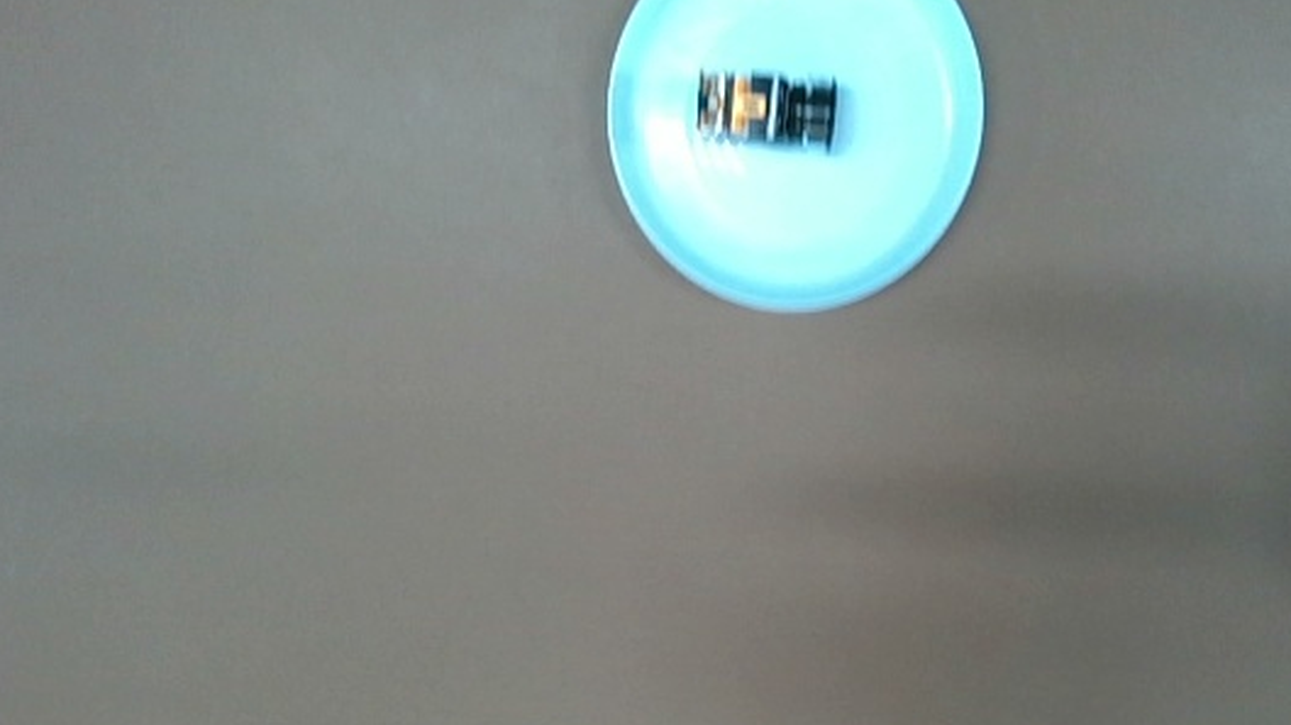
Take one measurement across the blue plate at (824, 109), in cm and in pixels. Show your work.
True size ~ 18.5 cm
Endpoints: (608, 109), (982, 109)
Apparent size = 982 - 608 = 374 px
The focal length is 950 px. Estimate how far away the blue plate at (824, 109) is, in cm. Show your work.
Distance from the camera = focal length * true size / apparent size = 950 * 18.5 / 374 = 47.0 cm
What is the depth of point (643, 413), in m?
0.528
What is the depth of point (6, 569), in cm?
57.3
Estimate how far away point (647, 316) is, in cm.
51.3
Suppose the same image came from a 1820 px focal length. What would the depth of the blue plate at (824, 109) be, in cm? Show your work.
Distance from the camera = focal length * true size / apparent size = 1820 * 18.5 / 374 = 90.0 cm
